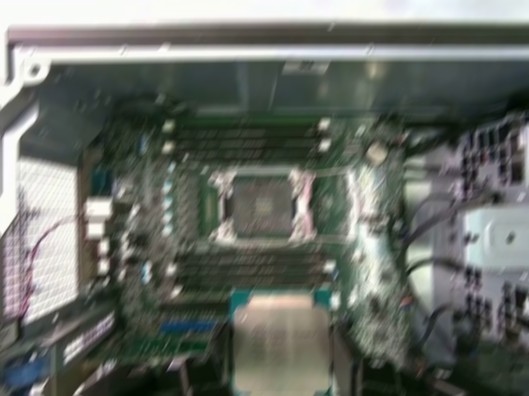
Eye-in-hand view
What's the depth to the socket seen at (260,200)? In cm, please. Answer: 33.7 centimetres
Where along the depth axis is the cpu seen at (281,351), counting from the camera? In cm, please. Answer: 15.0 centimetres
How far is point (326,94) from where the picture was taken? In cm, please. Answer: 28.9 centimetres
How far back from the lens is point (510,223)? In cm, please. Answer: 26.4 centimetres
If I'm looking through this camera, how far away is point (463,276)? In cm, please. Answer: 35.2 centimetres
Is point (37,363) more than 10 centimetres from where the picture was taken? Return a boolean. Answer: true
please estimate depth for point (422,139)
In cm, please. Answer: 36.5 centimetres
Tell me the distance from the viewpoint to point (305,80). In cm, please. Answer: 25.9 centimetres
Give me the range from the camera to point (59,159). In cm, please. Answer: 27.1 centimetres
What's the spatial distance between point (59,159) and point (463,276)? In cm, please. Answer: 39.4 centimetres
